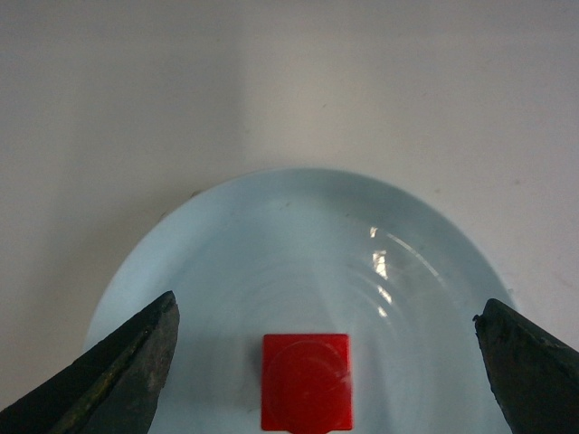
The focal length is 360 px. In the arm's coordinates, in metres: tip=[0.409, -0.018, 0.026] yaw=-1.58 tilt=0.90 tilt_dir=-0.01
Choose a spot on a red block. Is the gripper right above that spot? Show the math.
Red block: pixel (307, 382)
Where the gripper would land: (317, 328)
Gap right in the picture ≈ -0.006 m
Gap up in the picture ≈ -0.021 m
Picture right, in the arm's axes = (cos(yaw), sin(yaw)) = (cos(-1.58), sin(-1.58)) = (-0.009, -1.000)
Picture up, in the arm's axes = (-sin(yaw), cos(yaw)) = (1.000, -0.009)
Move = gap right · picture right + gap up · picture up = -0.006 · (-0.009, -1.000) + (-0.021) · (1.000, -0.009) = (-0.021, 0.006) m
New position = tip + move = (0.409, -0.018) + (-0.021, 0.006) = (0.388, -0.012) m
Distance to move = √((-0.021)² + 0.006²) = 0.022 m
Lined up (within 0.02 m)? 0.022 ≥ 0.02, so no
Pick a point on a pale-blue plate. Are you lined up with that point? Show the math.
Pale-blue plate: pixel (298, 235)
Where the gripper would land: (317, 328)
Gap right in the picture ≈ -0.009 m
Gap up in the picture ≈ 0.044 m
Picture right, in the arm's axes = (cos(yaw), sin(yaw)) = (cos(-1.58), sin(-1.58)) = (-0.009, -1.000)
Picture up, in the arm's axes = (-sin(yaw), cos(yaw)) = (1.000, -0.009)
Move = gap right · picture right + gap up · picture up = -0.009 · (-0.009, -1.000) + 0.044 · (1.000, -0.009) = (0.044, 0.009) m
New position = tip + move = (0.409, -0.018) + (0.044, 0.009) = (0.453, -0.009) m
Distance to move = √(0.044² + 0.009²) = 0.045 m
Lined up (within 0.02 m)? 0.045 ≥ 0.02, so no
